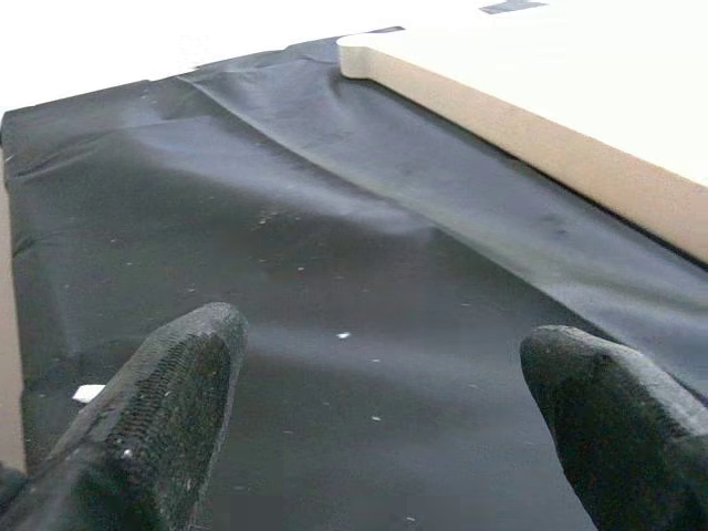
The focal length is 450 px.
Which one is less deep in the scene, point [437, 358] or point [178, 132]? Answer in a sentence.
Measured from the camera, the closer of point [437, 358] and point [178, 132] is point [437, 358].
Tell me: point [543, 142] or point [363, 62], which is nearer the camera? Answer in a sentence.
Weighing point [543, 142] against point [363, 62] for camera distance, the nearer is point [543, 142].
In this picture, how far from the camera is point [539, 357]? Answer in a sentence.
Point [539, 357] is at a depth of 93 millimetres.
